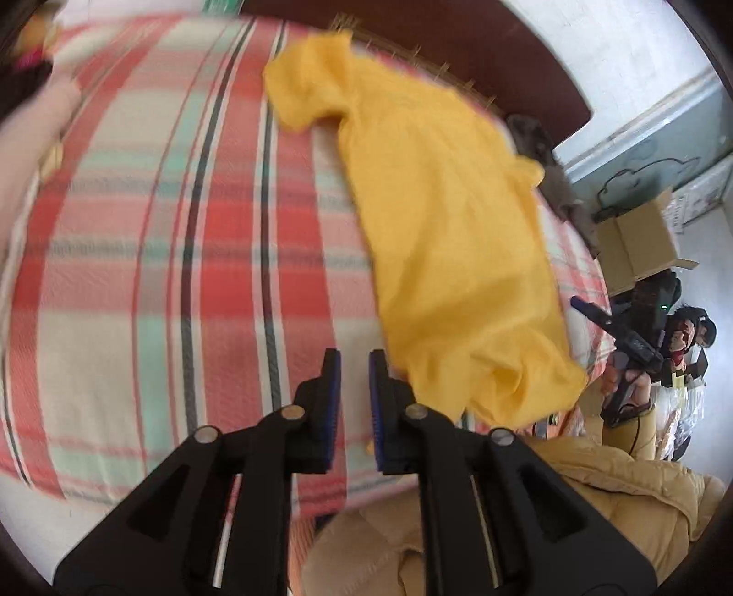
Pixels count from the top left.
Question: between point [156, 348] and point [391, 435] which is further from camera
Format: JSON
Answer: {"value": "point [156, 348]"}

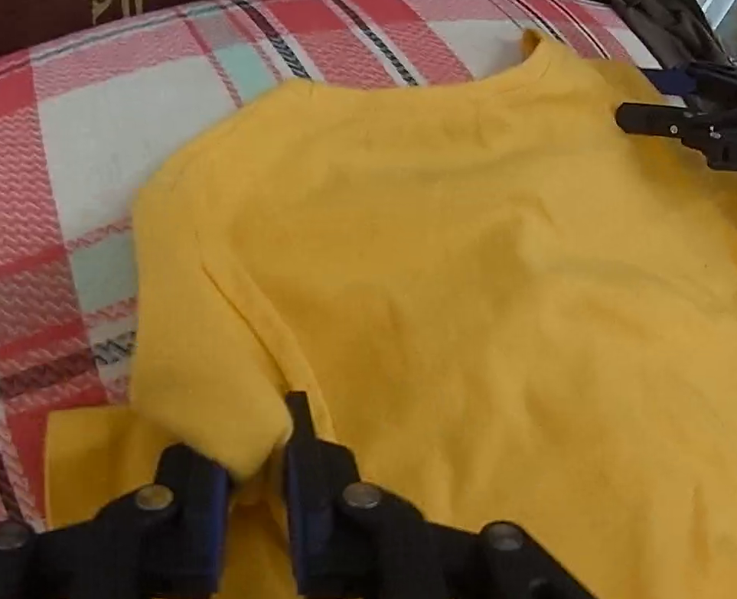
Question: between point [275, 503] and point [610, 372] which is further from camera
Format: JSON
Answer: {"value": "point [610, 372]"}

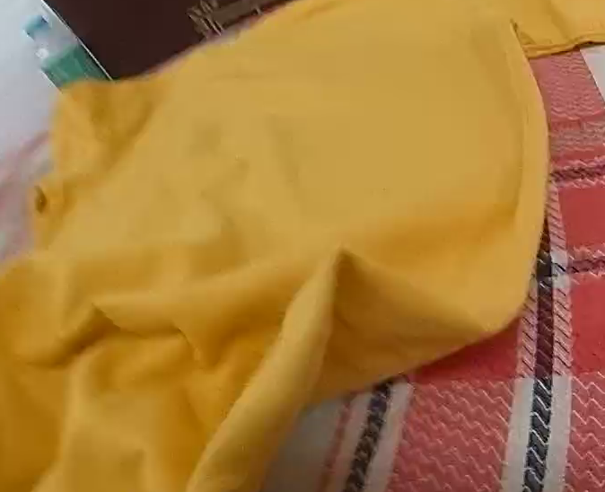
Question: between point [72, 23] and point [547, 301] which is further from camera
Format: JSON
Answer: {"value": "point [72, 23]"}

